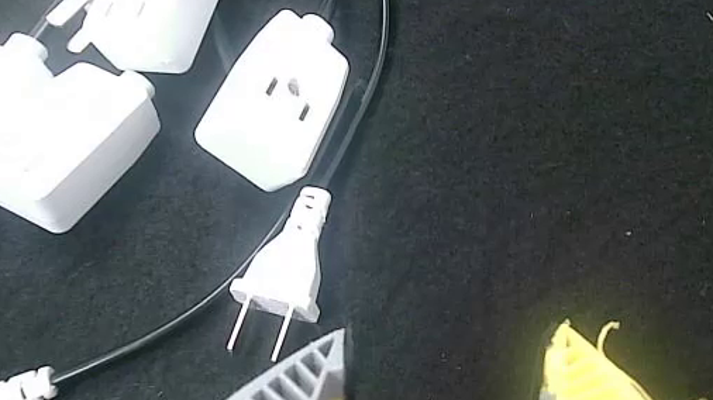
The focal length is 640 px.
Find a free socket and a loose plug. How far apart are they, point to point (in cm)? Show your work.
Free socket: pixel (274, 100), depth ≈ 18.4 cm
Loose plug: pixel (279, 288), depth ≈ 17.3 cm
Offset in the image plane ≈ 5.3 cm
Depth offset = 18.4 − 17.3 = 1.1 cm
Total distance = √(offset in the image plane² + depth offset²) = √(5.3² + 1.1²) = 5.4 cm
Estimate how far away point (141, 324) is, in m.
0.182
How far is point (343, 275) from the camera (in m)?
0.189
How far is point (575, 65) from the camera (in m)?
0.225
